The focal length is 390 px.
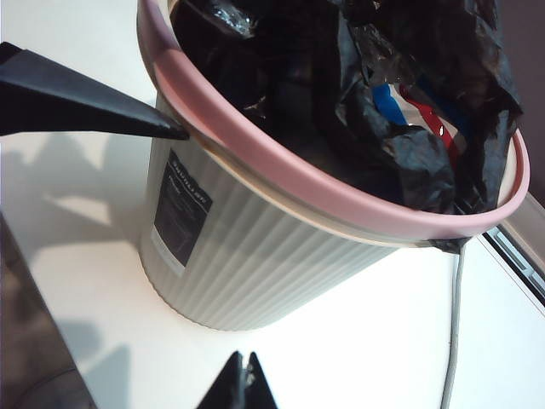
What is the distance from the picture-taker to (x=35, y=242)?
358 mm

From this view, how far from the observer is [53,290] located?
34.3cm

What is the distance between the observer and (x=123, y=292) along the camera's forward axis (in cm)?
36.6

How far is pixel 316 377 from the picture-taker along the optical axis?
39.6 cm

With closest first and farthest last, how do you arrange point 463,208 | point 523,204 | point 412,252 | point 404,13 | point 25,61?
point 25,61 < point 463,208 < point 404,13 < point 412,252 < point 523,204

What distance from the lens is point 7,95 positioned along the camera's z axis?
12.7cm

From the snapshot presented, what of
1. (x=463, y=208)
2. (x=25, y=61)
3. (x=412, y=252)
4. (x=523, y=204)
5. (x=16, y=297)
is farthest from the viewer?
(x=523, y=204)

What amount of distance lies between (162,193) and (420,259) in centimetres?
40.6

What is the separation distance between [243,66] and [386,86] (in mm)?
98

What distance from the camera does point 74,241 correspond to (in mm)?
373

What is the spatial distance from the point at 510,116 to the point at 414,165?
0.301 ft

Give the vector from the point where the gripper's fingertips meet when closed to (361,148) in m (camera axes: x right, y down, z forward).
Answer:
(0.041, -0.058, 0.053)

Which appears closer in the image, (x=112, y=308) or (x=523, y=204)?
(x=112, y=308)

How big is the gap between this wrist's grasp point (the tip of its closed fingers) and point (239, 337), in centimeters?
30.7

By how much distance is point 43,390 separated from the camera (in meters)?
0.308

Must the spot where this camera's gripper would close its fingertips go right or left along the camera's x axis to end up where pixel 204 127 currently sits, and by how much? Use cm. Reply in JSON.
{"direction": "left", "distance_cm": 2.1}

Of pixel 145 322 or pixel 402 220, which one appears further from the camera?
pixel 145 322

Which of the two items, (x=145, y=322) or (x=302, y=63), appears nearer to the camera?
(x=302, y=63)

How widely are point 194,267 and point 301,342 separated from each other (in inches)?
7.03

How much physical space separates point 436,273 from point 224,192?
43.5 cm

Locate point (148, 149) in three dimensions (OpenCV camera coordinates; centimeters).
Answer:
(-15.4, -6.4, 46.3)

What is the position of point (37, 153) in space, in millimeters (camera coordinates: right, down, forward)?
(-250, -51, 405)

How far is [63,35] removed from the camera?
0.505m

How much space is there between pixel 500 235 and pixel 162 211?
592mm

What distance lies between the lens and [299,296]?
1.002ft

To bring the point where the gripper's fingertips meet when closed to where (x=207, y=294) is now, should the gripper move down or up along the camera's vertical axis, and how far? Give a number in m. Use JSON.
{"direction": "down", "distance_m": 0.037}

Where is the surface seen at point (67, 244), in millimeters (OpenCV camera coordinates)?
(-198, 39, 369)
